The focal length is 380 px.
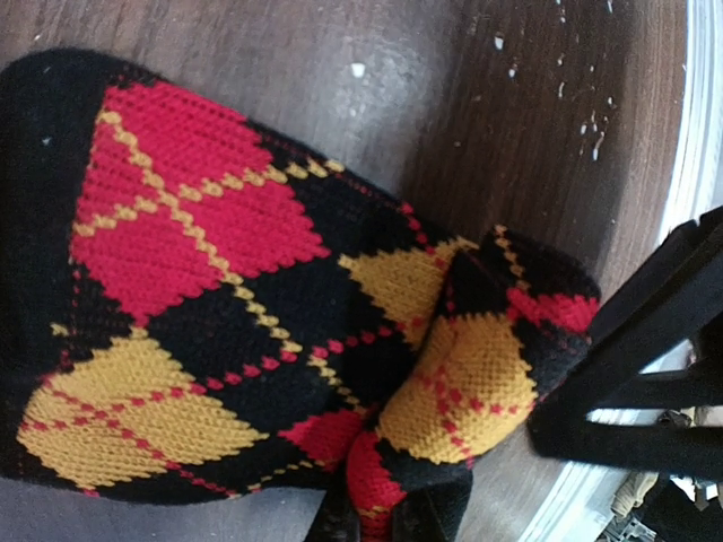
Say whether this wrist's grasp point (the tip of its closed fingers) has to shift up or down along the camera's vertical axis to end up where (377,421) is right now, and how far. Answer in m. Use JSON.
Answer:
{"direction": "up", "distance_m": 0.025}

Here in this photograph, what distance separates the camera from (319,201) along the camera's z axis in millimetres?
61

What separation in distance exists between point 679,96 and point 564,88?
0.462 ft

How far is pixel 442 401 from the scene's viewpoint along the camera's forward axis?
2.52 inches

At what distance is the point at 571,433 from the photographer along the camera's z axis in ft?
0.249

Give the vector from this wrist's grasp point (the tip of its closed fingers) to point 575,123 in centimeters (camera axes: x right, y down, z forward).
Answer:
(6.4, -10.3, 0.9)

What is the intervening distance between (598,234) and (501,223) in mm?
63

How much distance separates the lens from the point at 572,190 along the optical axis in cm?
11.0

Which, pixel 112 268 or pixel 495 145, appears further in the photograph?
pixel 495 145

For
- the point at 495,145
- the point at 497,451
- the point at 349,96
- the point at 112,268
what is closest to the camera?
the point at 112,268

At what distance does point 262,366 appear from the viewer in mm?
63

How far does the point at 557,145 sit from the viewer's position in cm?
10.0

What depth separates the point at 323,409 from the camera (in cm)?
7.2

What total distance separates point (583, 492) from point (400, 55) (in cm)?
35.4

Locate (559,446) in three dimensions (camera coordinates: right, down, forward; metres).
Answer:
(0.045, 0.039, 0.078)

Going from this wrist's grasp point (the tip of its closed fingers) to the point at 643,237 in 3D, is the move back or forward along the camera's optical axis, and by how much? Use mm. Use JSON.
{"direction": "forward", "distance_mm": 66}

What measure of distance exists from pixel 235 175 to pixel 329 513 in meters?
0.065

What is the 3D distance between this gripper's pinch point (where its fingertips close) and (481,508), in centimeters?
10.0

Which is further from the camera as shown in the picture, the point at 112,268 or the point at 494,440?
the point at 494,440

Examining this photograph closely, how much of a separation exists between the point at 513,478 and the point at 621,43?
20.0cm

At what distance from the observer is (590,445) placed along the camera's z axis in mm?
73

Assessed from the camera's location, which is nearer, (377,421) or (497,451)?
(377,421)

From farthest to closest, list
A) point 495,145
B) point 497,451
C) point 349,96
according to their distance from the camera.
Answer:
point 497,451 → point 495,145 → point 349,96

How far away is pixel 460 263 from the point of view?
7.1 centimetres

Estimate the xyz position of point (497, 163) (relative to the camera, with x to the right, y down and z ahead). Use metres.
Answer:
(0.032, -0.030, 0.089)

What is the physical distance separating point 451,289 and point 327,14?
5.7 cm

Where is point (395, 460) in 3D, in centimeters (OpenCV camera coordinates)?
(0.5, 3.4, 6.7)
